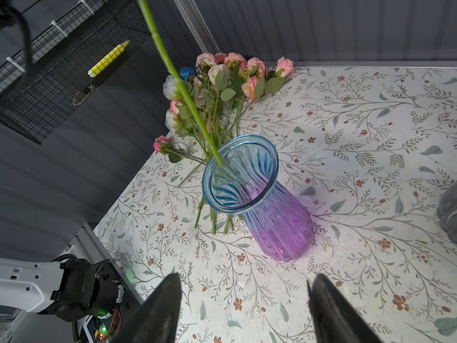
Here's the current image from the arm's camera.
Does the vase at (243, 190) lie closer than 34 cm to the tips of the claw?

Yes.

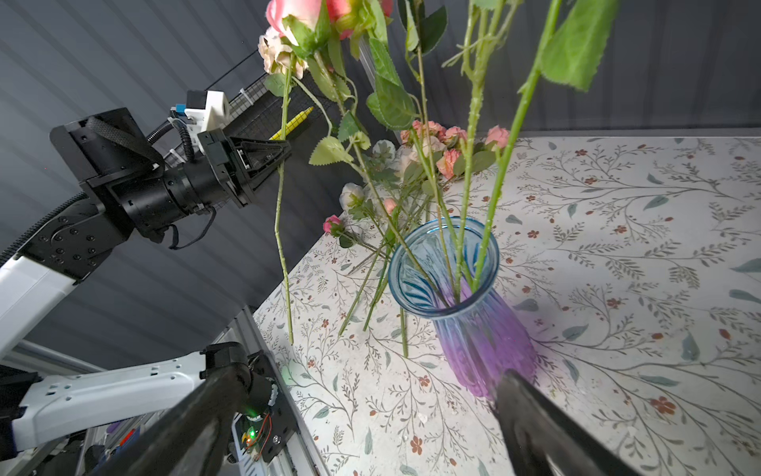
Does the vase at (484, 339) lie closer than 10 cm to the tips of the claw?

No.

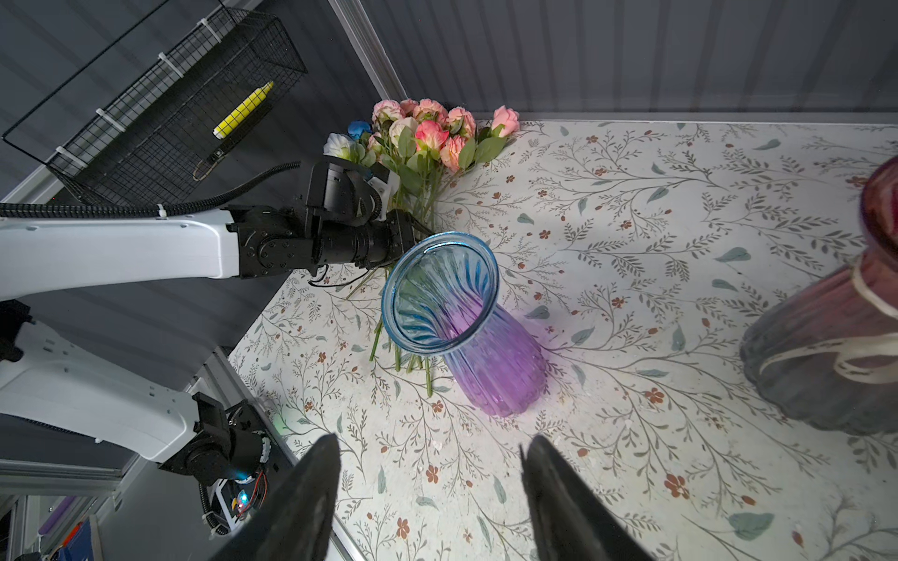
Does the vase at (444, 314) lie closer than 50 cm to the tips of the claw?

Yes.

